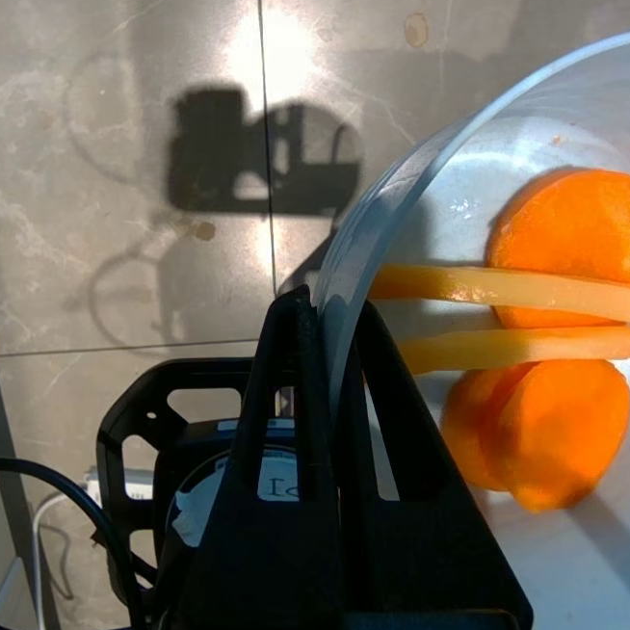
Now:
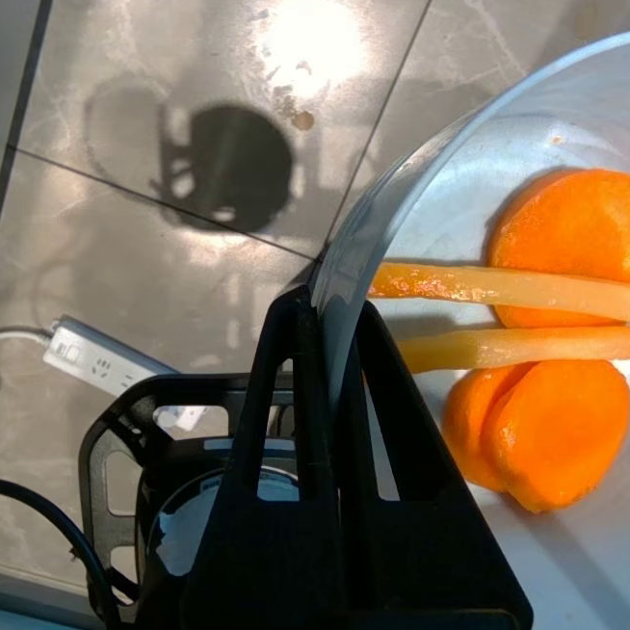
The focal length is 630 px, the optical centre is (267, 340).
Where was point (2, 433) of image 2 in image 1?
[88, 575]
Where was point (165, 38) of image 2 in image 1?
[62, 220]
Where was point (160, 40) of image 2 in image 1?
[59, 224]
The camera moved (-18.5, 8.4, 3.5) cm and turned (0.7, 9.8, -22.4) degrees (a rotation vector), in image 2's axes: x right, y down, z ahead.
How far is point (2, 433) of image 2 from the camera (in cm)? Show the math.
Same point in image 1: (88, 575)
Lens distortion: small
Corrected for the turn = (88, 575) rotated by (-0.7, -9.8, 22.4) degrees = (-121, 487)
Parallax in x = -121 - 2 = -123 px
Pixels from centre = -121 - 267 = -388 px
Depth = (focal length × move right - pixels from centre × move ahead) / parallax = (630 × (-18.5) - (-388) × 3.5) / (-123) = (-11655 - (-1358)) / (-123) = -10297 / (-123) = 83.7 cm
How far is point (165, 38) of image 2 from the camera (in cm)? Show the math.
Same point in image 1: (62, 220)
Lens distortion: small
Corrected for the turn = (62, 220) rotated by (-0.7, -9.8, 22.4) degrees = (4, 125)
Parallax in x = 4 - 165 = -161 px
Pixels from centre = 4 - 267 = -263 px
Depth = (focal length × move right - pixels from centre × move ahead) / parallax = (630 × (-18.5) - (-263) × 3.5) / (-161) = (-11655 - (-920.5)) / (-161) = -10734.5 / (-161) = 66.7 cm
